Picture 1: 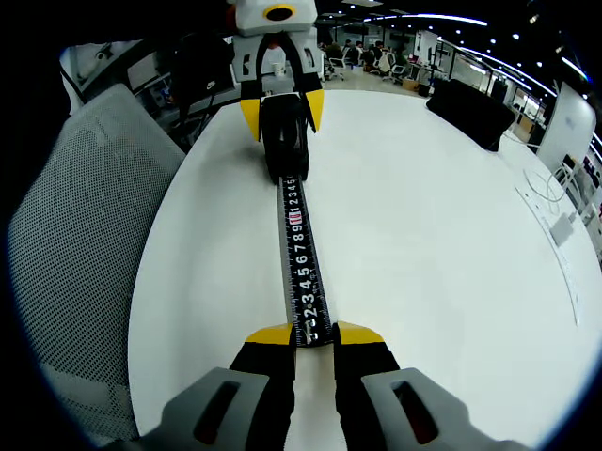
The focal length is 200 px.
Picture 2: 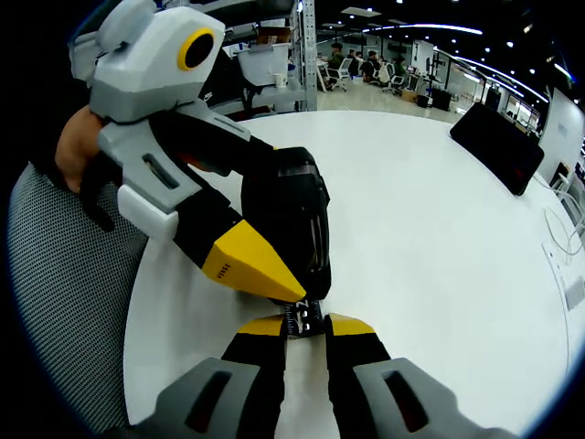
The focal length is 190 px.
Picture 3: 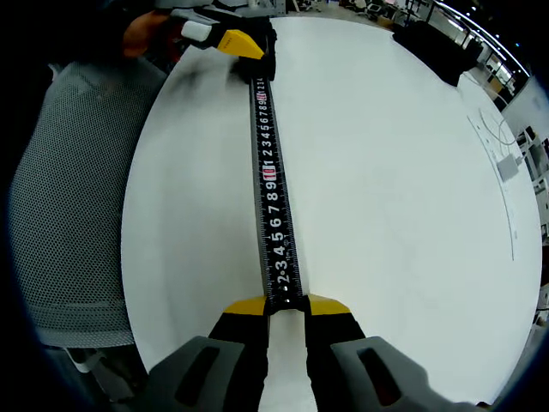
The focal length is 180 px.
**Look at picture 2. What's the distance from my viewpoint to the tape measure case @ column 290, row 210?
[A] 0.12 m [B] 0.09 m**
B

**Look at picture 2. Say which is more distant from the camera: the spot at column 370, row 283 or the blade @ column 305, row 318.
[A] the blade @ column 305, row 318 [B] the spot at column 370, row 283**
B

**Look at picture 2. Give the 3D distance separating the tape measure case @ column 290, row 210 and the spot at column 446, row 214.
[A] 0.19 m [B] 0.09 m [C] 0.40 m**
A

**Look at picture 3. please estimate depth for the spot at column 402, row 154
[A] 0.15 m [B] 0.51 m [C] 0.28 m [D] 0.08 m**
A

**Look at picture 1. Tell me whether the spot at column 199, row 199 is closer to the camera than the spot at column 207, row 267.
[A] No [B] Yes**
A

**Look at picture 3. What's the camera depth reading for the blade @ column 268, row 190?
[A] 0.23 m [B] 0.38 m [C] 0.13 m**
C

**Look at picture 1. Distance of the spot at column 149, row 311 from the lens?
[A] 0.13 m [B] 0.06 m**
A

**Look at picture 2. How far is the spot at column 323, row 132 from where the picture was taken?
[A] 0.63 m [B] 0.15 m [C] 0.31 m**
C

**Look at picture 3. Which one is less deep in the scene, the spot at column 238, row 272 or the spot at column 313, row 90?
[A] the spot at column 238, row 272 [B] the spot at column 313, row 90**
A

